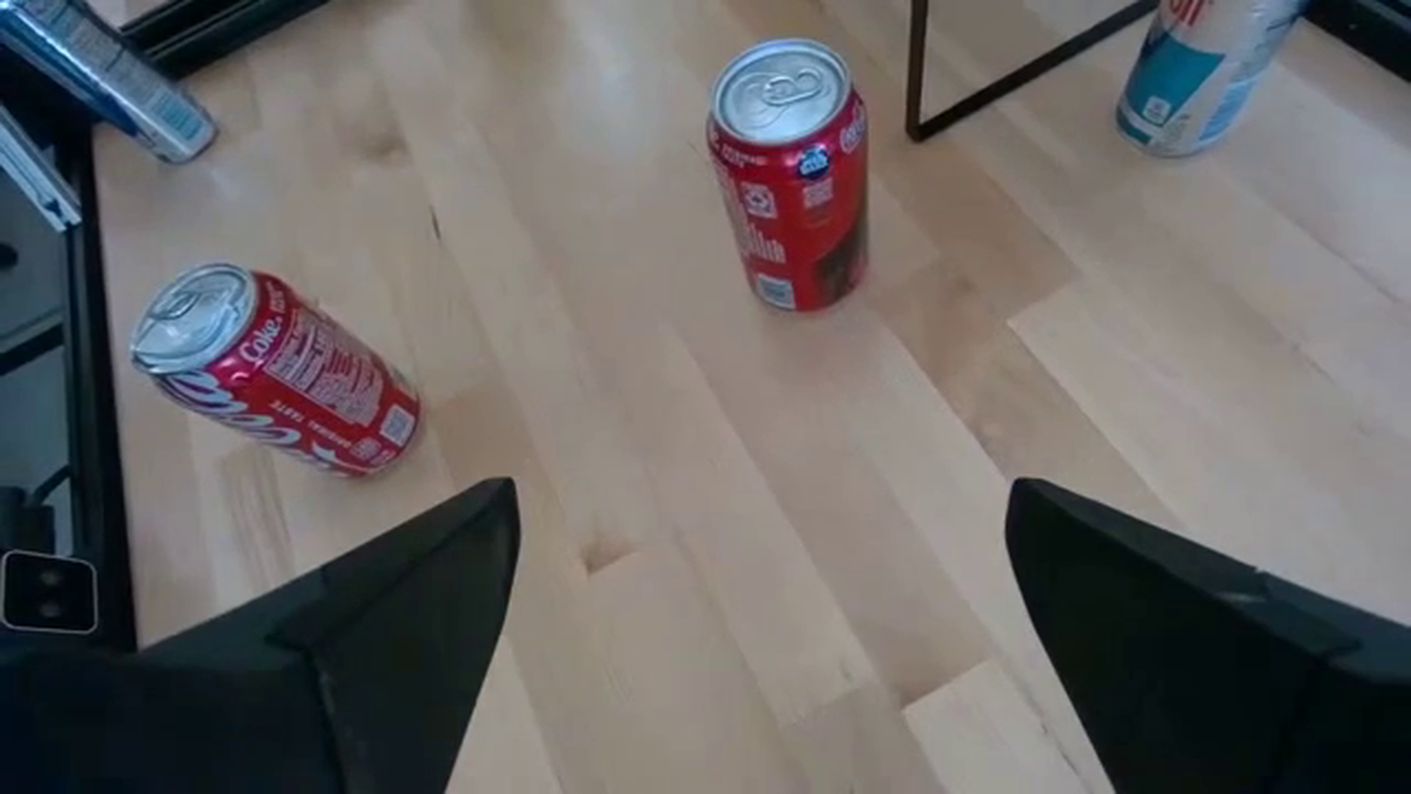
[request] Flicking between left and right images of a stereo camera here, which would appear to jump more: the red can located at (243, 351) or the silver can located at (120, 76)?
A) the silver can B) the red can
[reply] B
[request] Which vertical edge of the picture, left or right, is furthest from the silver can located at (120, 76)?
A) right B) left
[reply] A
